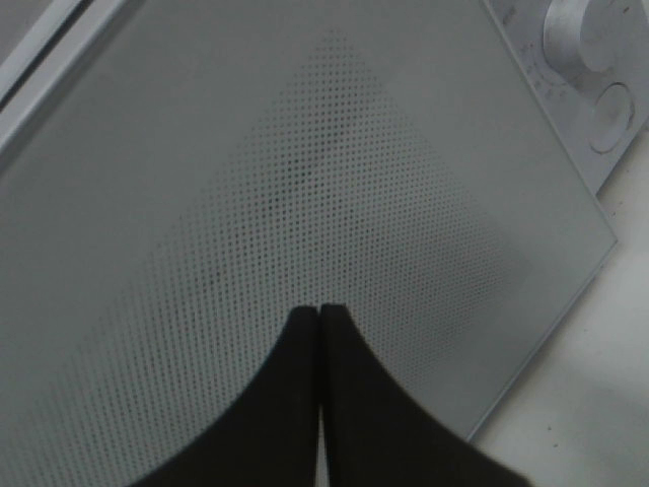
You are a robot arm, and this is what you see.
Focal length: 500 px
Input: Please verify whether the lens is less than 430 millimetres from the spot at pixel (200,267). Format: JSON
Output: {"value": true}
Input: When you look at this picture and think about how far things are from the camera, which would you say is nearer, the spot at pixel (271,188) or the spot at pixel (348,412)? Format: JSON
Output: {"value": "spot at pixel (348,412)"}
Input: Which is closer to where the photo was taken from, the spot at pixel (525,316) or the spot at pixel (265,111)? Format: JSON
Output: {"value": "spot at pixel (265,111)"}
